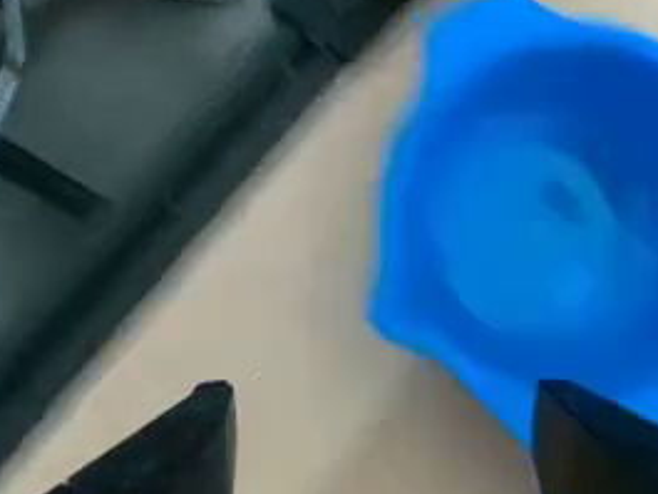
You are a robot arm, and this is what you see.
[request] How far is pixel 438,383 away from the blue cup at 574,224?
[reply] 0.039 metres
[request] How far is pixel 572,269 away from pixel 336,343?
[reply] 0.046 metres
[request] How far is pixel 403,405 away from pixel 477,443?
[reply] 0.015 metres
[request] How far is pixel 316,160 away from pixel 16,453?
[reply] 0.081 metres
